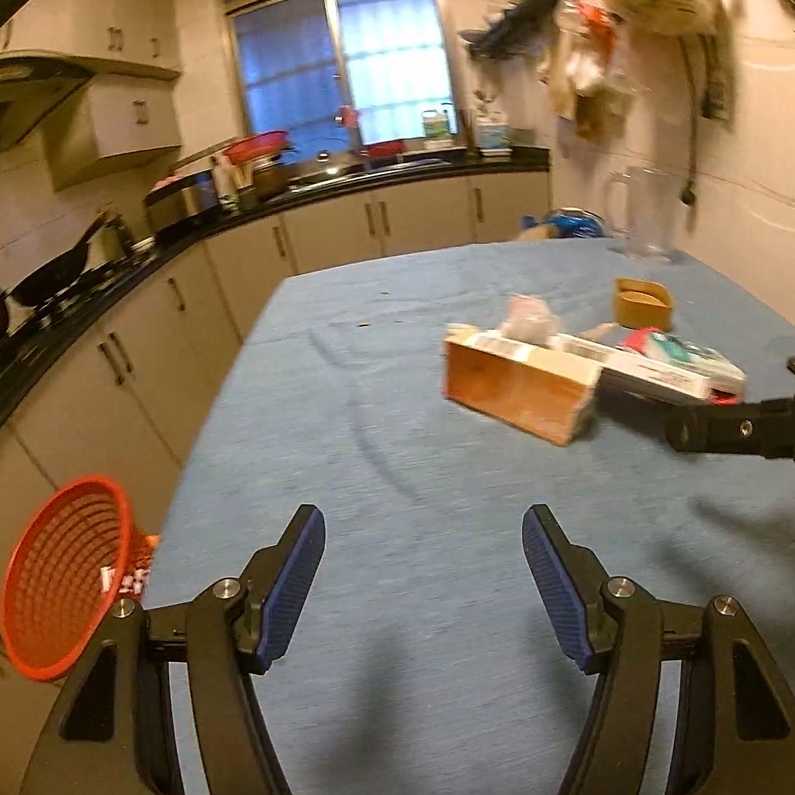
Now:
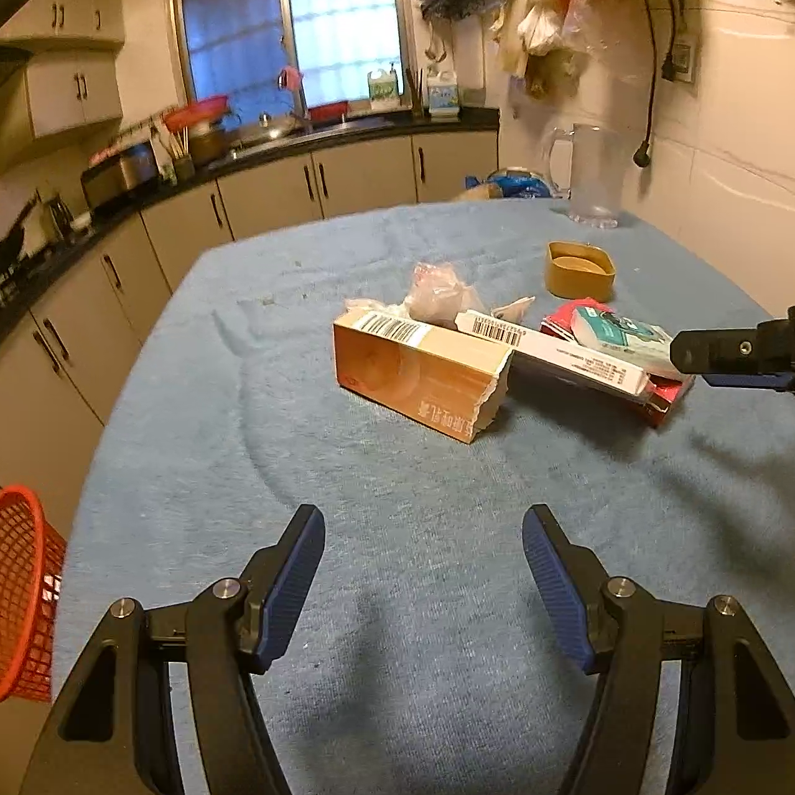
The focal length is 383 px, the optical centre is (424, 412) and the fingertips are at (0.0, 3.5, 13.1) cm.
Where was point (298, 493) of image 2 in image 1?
[418, 485]
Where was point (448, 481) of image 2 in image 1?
[548, 476]
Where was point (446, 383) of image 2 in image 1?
[546, 393]
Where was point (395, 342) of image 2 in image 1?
[503, 358]
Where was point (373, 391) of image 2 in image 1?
[477, 401]
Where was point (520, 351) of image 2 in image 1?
[606, 366]
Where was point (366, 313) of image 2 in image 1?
[473, 334]
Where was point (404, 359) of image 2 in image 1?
[509, 372]
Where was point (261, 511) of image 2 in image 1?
[381, 500]
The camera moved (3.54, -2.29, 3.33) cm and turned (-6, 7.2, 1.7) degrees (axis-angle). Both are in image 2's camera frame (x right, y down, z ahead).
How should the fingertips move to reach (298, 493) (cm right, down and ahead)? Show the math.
Match in image 1: (418, 485)
Lens distortion: too large to triangulate
Estimated depth ≈ 19.6 cm
Right of the camera ≈ -6.8 cm
Down from the camera ≈ 4.4 cm
Offset = (right, down, depth) - fingertips = (-6.8, 4.4, 19.6) - (0.0, 3.5, 13.1) = (-6.8, 0.9, 6.5) cm
Is that point where the fingertips would close? no
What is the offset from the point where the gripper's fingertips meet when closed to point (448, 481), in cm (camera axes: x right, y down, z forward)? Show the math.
Match in image 1: (548, 476)
Lens distortion: too large to triangulate
Estimated depth ≈ 19.9 cm
Right of the camera = (x - centre x) × depth / focal length = (448 - 424) × 19.9 / 383 = 1.2 cm
Down from the camera = (y - centre y) × depth / focal length = (481 - 412) × 19.9 / 383 = 3.6 cm
Offset = (right, down, depth) - fingertips = (1.2, 3.6, 19.9) - (0.0, 3.5, 13.1) = (1.2, 0.1, 6.8) cm
Is that point where the fingertips would close? no
